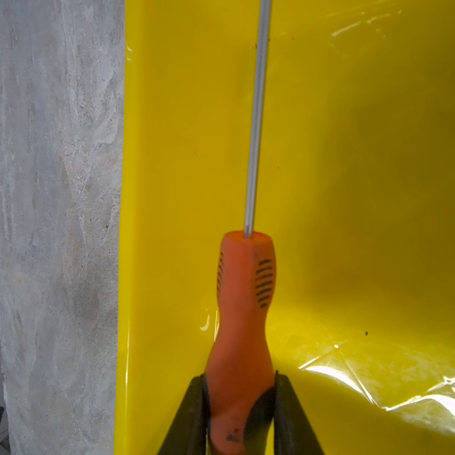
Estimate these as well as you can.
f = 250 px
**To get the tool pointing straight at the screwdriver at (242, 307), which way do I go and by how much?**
0 millimetres right; 37 millimetres up

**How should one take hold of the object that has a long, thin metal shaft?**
It should be grasped firmly by its thick orange handle.

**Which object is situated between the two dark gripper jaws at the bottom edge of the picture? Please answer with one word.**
Screwdriver

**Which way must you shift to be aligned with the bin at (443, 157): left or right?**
right

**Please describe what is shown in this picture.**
An orange-handled screwdriver with a metal shaft is positioned between the dark jaws of a gripper, above a glossy yellow surface beside a rough grey surface.

